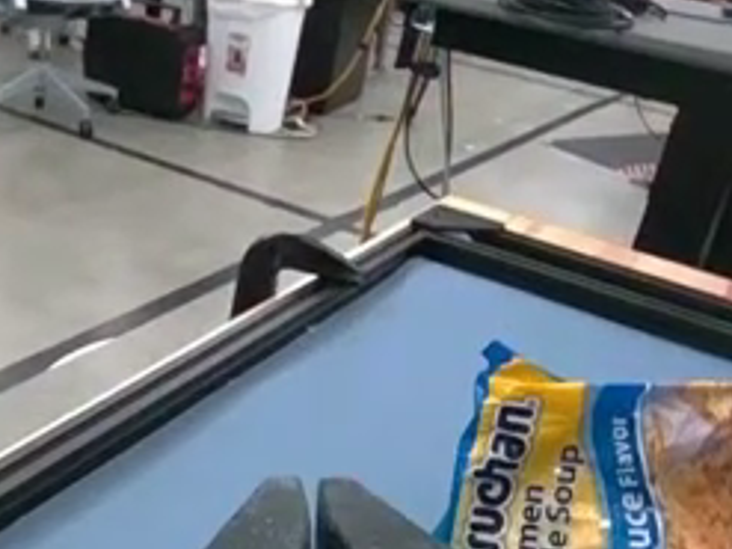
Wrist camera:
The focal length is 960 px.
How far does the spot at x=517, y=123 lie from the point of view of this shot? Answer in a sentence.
In this image, the depth of the spot at x=517, y=123 is roughly 488cm.
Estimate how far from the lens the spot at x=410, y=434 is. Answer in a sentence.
From the viewpoint of this photo, the spot at x=410, y=434 is 52cm away.
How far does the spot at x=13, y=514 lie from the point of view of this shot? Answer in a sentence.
Relative to the camera, the spot at x=13, y=514 sits at a depth of 39cm.
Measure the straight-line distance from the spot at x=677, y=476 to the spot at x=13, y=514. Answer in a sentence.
From the spot at x=677, y=476 to the spot at x=13, y=514 it is 26cm.
